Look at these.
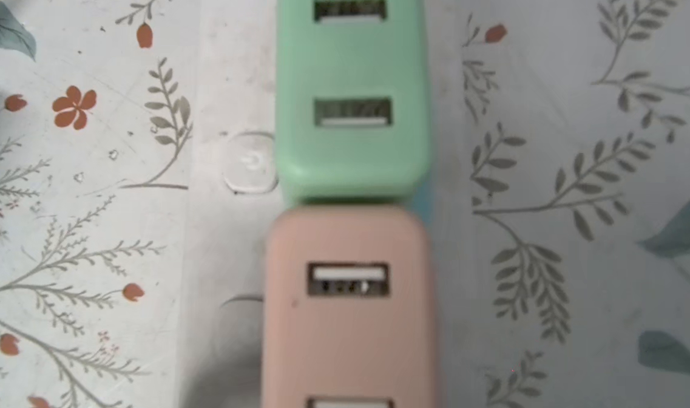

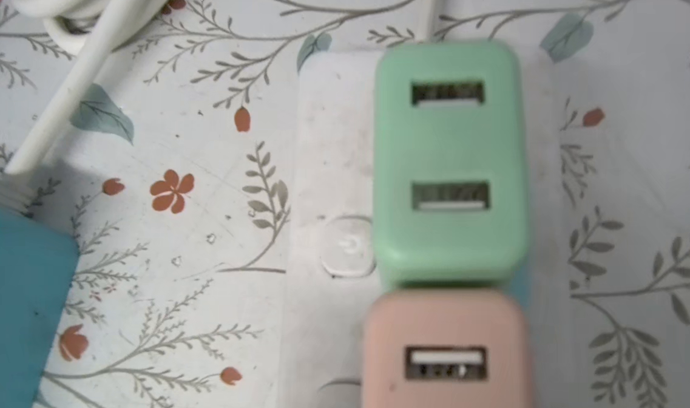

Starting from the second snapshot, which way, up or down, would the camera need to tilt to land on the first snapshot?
down

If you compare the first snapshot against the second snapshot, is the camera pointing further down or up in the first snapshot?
down

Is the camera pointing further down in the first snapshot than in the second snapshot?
yes

